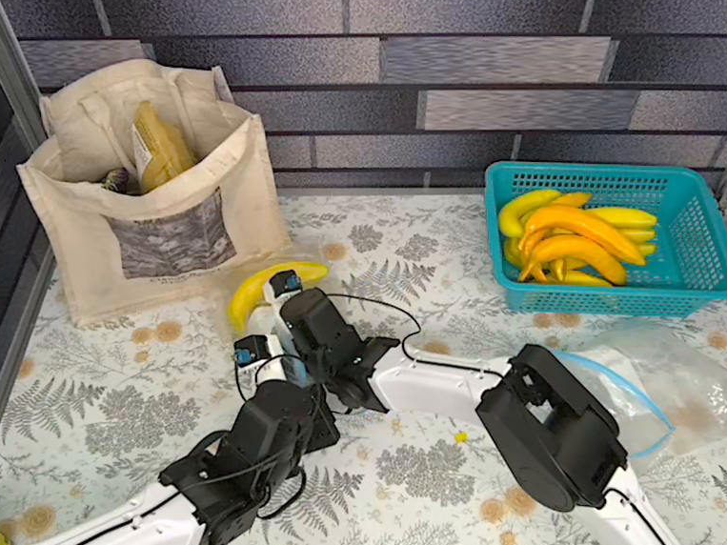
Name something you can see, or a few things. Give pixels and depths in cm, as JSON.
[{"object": "yellow item in tote", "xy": [171, 152], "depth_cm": 95.6}]
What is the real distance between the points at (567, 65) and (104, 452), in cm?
89.0
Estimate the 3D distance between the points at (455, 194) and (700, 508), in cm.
62.7
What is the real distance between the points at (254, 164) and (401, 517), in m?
0.506
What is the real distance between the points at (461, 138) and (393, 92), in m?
0.153
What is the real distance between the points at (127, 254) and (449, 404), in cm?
52.0
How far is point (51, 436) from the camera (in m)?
0.947
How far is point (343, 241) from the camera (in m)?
1.170
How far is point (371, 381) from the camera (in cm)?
76.3
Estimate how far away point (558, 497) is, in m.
0.619
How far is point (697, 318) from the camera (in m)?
1.070
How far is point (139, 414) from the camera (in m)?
0.967
